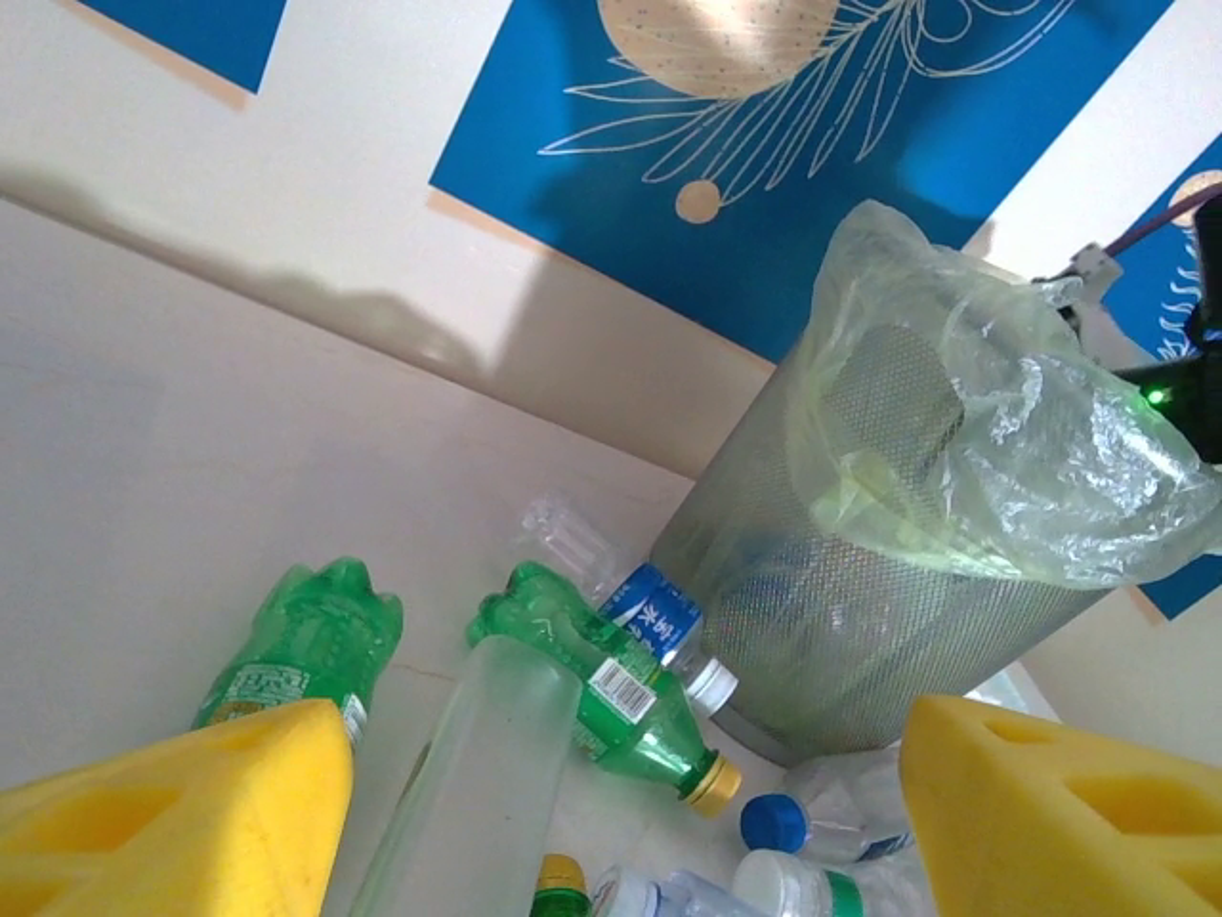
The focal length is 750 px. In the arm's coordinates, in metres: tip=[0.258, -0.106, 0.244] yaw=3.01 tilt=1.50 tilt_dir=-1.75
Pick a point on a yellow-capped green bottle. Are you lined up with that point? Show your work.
Yellow-capped green bottle: pixel (638, 730)
Going straight down, the gripper lands: below the picture
Gap right in the picture ≈ 0.126 m
Gap up in the picture ≈ 0.184 m
Picture right, in the arm's axes = (cos(yaw), sin(yaw)) = (cos(3.01), sin(3.01)) = (-0.991, 0.131)
Picture up, in the arm's axes = (-sin(yaw), cos(yaw)) = (-0.131, -0.991)
Move = gap right * picture right + gap up * picture up = 0.126 * (-0.991, 0.131) + 0.184 * (-0.131, -0.991) = (-0.149, -0.166) m
New position = tip + move = (0.258, -0.106) + (-0.149, -0.166) = (0.109, -0.272) m
Length of the move = sqrt((-0.149)^2 + (-0.166)^2) = 0.223 m
Lined up (within 0.02 m)? 0.223 >= 0.02, so no
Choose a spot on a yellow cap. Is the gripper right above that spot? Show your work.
Yellow cap: pixel (711, 797)
Going straight down, the gripper lands: below the picture
Gap right in the picture ≈ 0.175 m
Gap up in the picture ≈ 0.171 m
Picture right, in the arm's axes = (cos(yaw), sin(yaw)) = (cos(3.01), sin(3.01)) = (-0.991, 0.131)
Picture up, in the arm's axes = (-sin(yaw), cos(yaw)) = (-0.131, -0.991)
Move = gap right * picture right + gap up * picture up = 0.175 * (-0.991, 0.131) + 0.171 * (-0.131, -0.991) = (-0.196, -0.147) m
New position = tip + move = (0.258, -0.106) + (-0.196, -0.147) = (0.062, -0.253) m
Length of the move = sqrt((-0.196)^2 + (-0.147)^2) = 0.245 m
Lined up (within 0.02 m)? 0.245 >= 0.02, so no
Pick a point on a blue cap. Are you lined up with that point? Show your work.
Blue cap: pixel (774, 820)
Going straight down, the gripper lands: below the picture
Gap right in the picture ≈ 0.213 m
Gap up in the picture ≈ 0.169 m
Picture right, in the arm's axes = (cos(yaw), sin(yaw)) = (cos(3.01), sin(3.01)) = (-0.991, 0.131)
Picture up, in the arm's axes = (-sin(yaw), cos(yaw)) = (-0.131, -0.991)
Move = gap right * picture right + gap up * picture up = 0.213 * (-0.991, 0.131) + 0.169 * (-0.131, -0.991) = (-0.233, -0.140) m
New position = tip + move = (0.258, -0.106) + (-0.233, -0.140) = (0.025, -0.246) m
Length of the move = sqrt((-0.233)^2 + (-0.140)^2) = 0.272 m
Lined up (within 0.02 m)? 0.272 >= 0.02, so no
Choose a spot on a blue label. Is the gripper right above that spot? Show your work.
Blue label: pixel (646, 606)
Going straight down, the gripper lands: below the picture
Gap right in the picture ≈ 0.125 m
Gap up in the picture ≈ 0.260 m
Picture right, in the arm's axes = (cos(yaw), sin(yaw)) = (cos(3.01), sin(3.01)) = (-0.991, 0.131)
Picture up, in the arm's axes = (-sin(yaw), cos(yaw)) = (-0.131, -0.991)
Move = gap right * picture right + gap up * picture up = 0.125 * (-0.991, 0.131) + 0.260 * (-0.131, -0.991) = (-0.158, -0.241) m
New position = tip + move = (0.258, -0.106) + (-0.158, -0.241) = (0.100, -0.347) m
Length of the move = sqrt((-0.158)^2 + (-0.241)^2) = 0.288 m
Lined up (within 0.02 m)? 0.288 >= 0.02, so no
